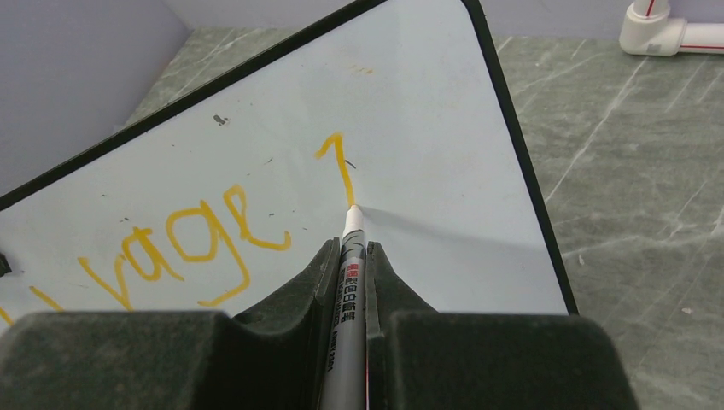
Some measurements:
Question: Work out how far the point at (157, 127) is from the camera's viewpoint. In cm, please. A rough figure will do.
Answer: around 17 cm

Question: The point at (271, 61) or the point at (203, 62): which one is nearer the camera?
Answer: the point at (271, 61)

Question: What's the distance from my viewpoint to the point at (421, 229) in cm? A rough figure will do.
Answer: around 18 cm

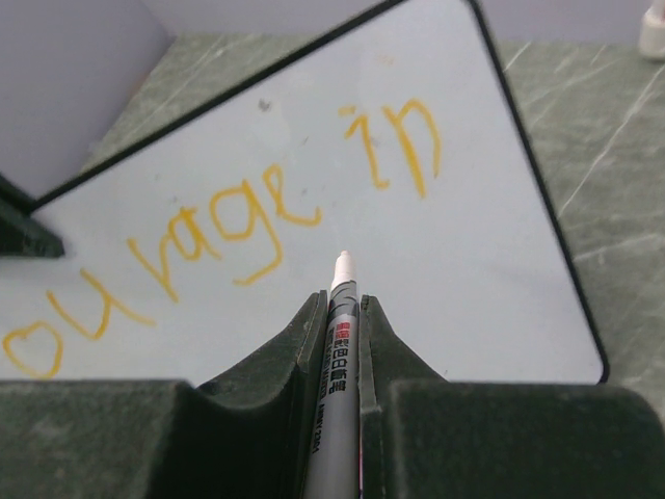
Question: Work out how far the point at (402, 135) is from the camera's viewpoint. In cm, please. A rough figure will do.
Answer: around 25 cm

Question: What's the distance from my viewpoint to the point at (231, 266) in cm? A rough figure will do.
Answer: around 28 cm

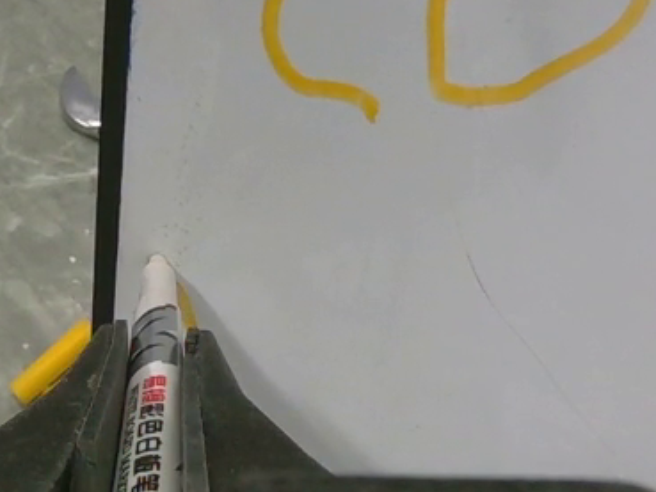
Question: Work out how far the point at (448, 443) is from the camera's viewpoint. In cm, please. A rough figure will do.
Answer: around 20 cm

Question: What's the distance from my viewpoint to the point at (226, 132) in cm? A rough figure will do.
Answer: around 17 cm

